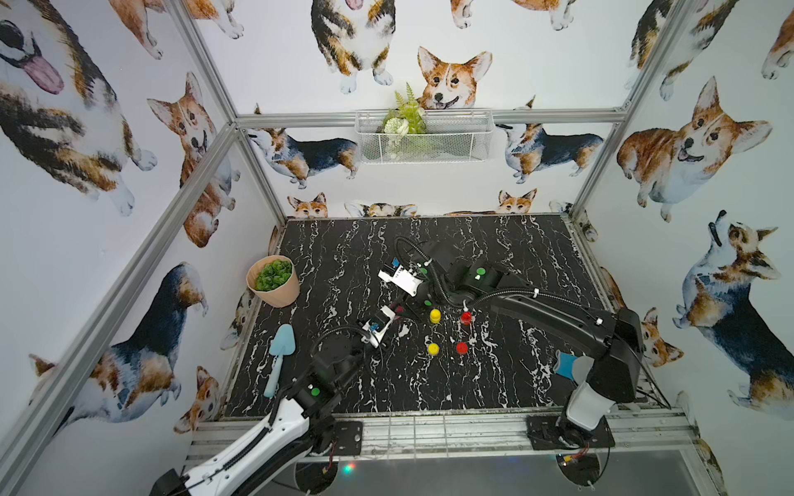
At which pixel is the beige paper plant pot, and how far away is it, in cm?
(279, 296), 90.5 cm
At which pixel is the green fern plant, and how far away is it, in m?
(407, 118), 0.840 m
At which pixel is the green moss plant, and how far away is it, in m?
(275, 273), 0.927 m
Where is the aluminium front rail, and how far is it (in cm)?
(505, 439), 75.6 cm
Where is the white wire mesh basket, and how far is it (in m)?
(465, 134), 0.863 m
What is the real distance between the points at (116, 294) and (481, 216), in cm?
108.4
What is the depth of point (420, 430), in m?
0.767
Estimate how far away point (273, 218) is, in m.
1.223
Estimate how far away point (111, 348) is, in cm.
55.0
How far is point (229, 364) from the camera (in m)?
0.922
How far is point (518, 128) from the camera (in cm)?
101.5
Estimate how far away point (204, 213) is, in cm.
81.3
